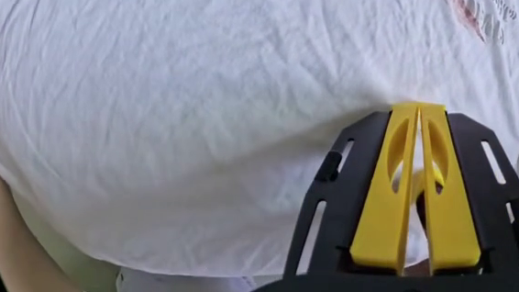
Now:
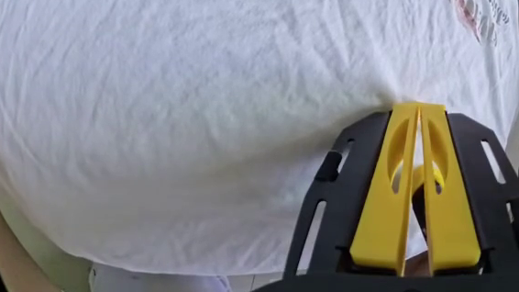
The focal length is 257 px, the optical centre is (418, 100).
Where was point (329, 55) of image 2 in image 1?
[317, 70]
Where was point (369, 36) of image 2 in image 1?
[357, 47]
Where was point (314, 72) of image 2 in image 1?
[303, 86]
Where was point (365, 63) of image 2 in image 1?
[354, 74]
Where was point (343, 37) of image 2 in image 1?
[330, 50]
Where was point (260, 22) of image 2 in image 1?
[247, 45]
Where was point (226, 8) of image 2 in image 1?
[214, 35]
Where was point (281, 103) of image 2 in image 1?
[273, 118]
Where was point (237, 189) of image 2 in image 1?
[238, 198]
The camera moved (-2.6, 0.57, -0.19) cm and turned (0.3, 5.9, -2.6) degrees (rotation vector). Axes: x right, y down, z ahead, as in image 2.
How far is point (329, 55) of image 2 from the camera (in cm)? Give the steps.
Same point in image 1: (317, 70)
Lens distortion: small
Corrected for the turn = (317, 70) rotated by (-0.3, -5.9, 2.6) degrees = (287, 65)
Disparity in x = 287 − 329 = -42 px
Pixels from centre = 287 − 418 = -131 px
Depth = (focal length × move right − pixels from centre × move ahead) / disparity = (257 × (-2.6) − (-131) × (-0.19)) / (-42) = (-668.2 − 24.89) / (-42) = -693.09 / (-42) = 16.5 cm
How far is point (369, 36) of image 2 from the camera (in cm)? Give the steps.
Same point in image 1: (357, 47)
Lens distortion: small
Corrected for the turn = (357, 47) rotated by (-0.3, -5.9, 2.6) degrees = (331, 43)
Disparity in x = 331 − 369 = -38 px
Pixels from centre = 331 − 418 = -87 px
Depth = (focal length × move right − pixels from centre × move ahead) / disparity = (257 × (-2.6) − (-87) × (-0.19)) / (-38) = (-668.2 − 16.53) / (-38) = -684.73 / (-38) = 18.0 cm
